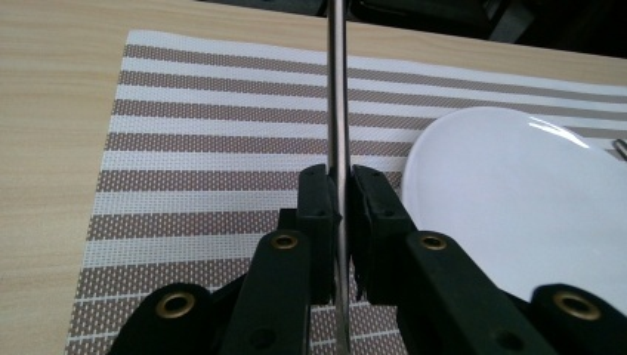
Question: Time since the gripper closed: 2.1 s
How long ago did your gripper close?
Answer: 2.1 seconds ago

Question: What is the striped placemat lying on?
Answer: a light wooden table

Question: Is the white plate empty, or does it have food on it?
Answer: The part of the white plate in view is empty.

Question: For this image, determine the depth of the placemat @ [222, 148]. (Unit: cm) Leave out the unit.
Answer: 16.7

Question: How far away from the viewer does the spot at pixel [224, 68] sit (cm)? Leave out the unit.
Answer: 20.0

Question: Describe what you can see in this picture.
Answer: Your black gripper is holding a thin metal rod or handle above a striped placemat on a light wooden table, with a white plate to the right.

